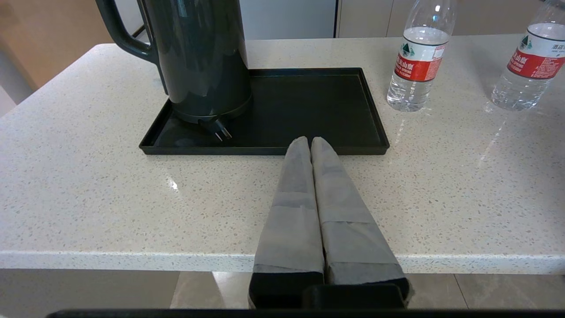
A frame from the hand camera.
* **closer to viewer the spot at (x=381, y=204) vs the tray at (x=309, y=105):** The spot at (x=381, y=204).
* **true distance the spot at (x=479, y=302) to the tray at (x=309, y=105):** 106.1 centimetres.
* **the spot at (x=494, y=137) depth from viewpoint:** 42.0 centimetres.
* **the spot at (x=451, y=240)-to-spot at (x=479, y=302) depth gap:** 73.3 centimetres.
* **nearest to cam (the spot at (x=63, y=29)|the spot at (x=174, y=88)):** The spot at (x=174, y=88).
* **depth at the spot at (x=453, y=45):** 66.0 centimetres.
